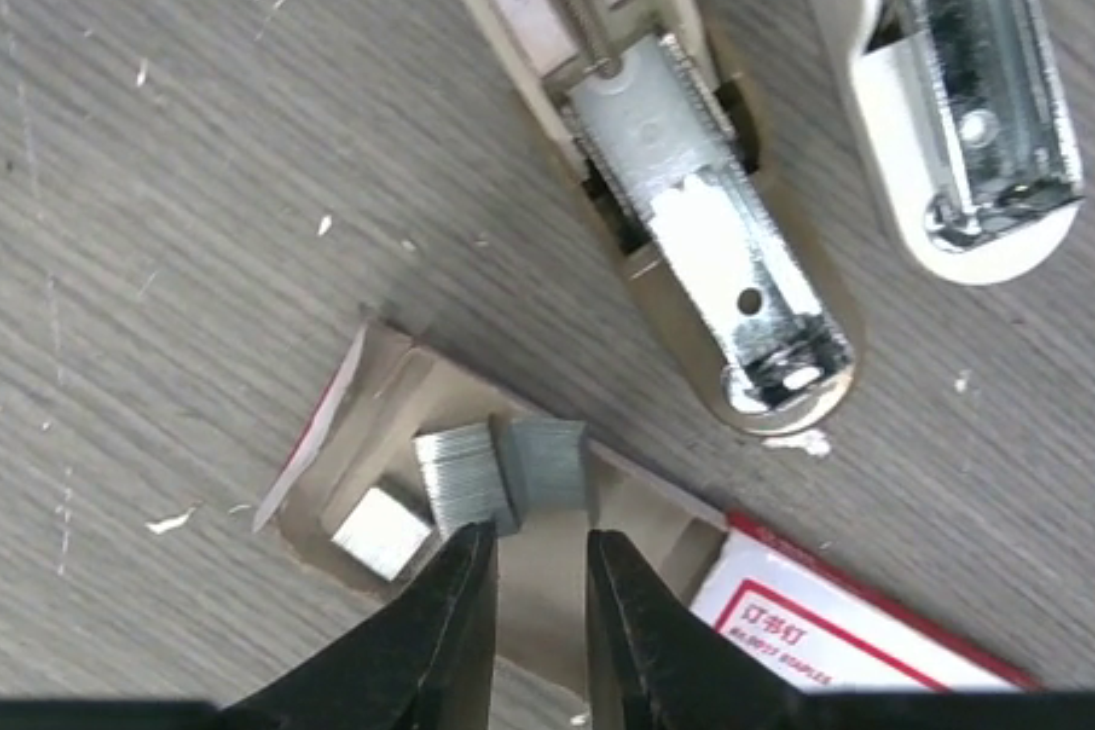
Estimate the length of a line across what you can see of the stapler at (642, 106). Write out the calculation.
True span ~ 2.5 cm
Endpoints: (556, 158), (729, 56)
Apparent span = sqrt((729 - 556)**2 + (158 - 56)**2) = 201 px
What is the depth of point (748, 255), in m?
0.134
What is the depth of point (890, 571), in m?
0.161
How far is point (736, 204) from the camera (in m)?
0.130
